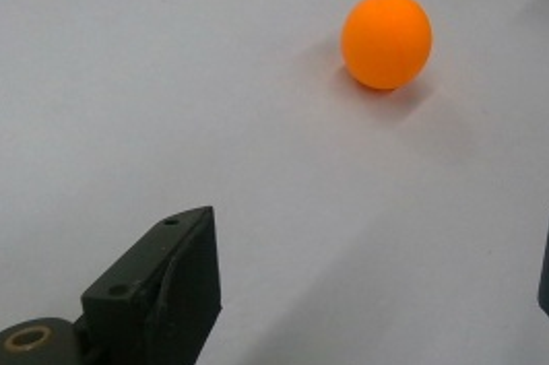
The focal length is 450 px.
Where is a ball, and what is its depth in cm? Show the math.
Location: (389, 40)
Edge pixels: (341, 42), (432, 42)
Span in pixels = 432 - 341 = 91 px
Real span: about 3.9 cm
Distance = focal length * real span / span in pixels = 450 * 3.9 / 91 = 19.3 cm
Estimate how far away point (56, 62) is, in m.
0.190
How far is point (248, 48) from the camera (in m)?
0.213
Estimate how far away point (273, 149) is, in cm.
18.3
